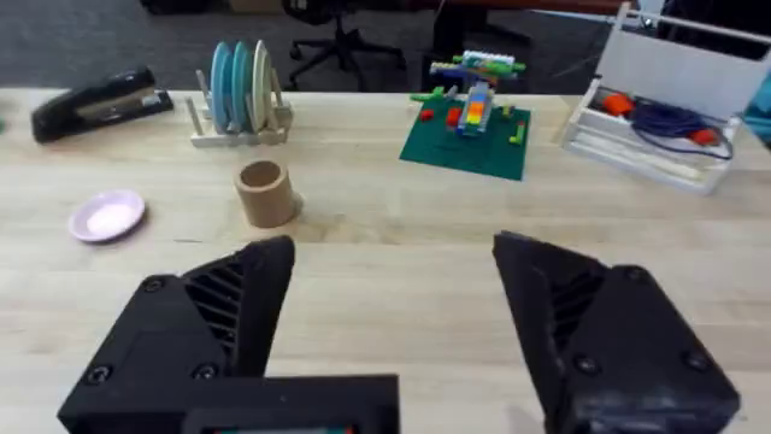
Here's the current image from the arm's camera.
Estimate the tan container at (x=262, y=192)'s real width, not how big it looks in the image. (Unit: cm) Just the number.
5.5
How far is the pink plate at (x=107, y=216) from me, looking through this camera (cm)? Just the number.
51.1
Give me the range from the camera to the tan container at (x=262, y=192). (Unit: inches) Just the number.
18.2
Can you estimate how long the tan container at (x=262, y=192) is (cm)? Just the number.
7.7
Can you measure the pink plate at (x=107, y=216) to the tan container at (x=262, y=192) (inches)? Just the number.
7.9
